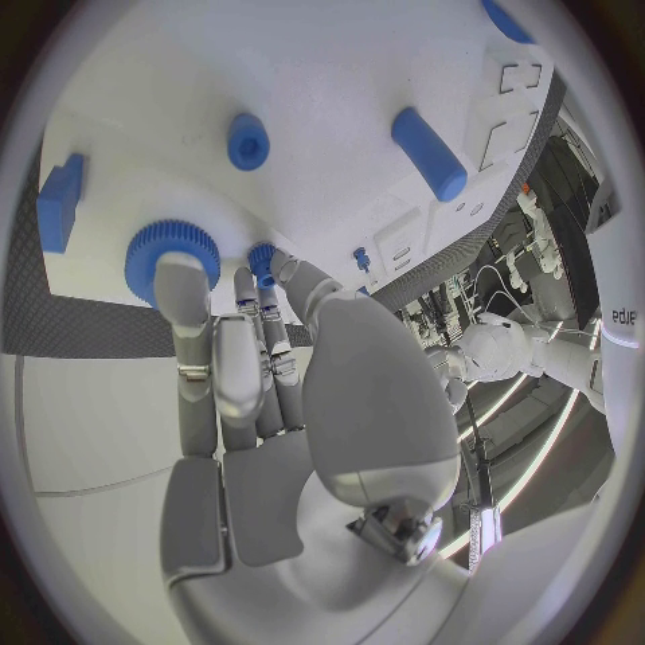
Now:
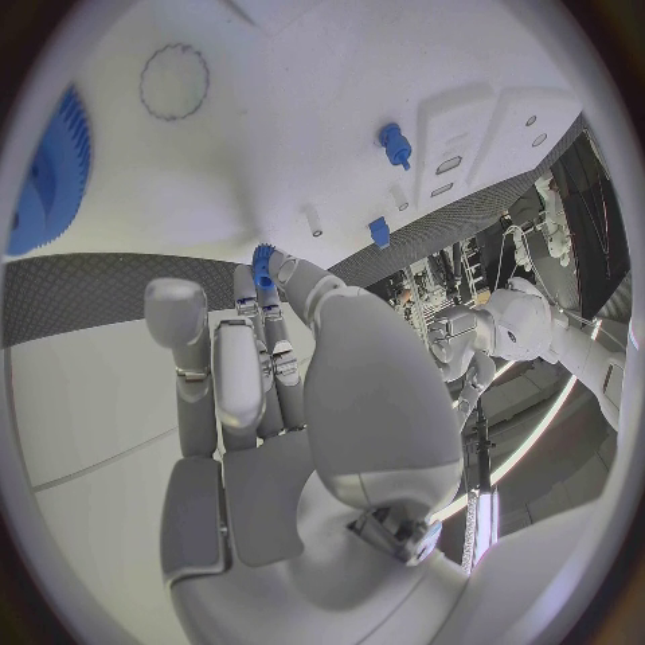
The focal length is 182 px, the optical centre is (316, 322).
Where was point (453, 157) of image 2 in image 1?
[404, 249]
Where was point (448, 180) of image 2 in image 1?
[405, 259]
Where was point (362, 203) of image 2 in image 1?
[346, 284]
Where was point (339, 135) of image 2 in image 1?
[329, 261]
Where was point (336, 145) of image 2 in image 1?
[328, 265]
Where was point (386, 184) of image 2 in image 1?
[361, 272]
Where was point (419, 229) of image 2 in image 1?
[397, 285]
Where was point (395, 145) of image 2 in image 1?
[359, 262]
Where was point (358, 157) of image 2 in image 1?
[340, 267]
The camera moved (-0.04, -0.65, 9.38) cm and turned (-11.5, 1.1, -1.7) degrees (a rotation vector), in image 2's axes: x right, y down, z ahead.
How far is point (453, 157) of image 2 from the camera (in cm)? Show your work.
Match in image 1: (404, 249)
Lens distortion: too large to triangulate
Estimated depth ≈ 9.6 cm
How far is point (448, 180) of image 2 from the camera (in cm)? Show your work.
Match in image 1: (405, 259)
Lens distortion: too large to triangulate
Estimated depth ≈ 12.5 cm
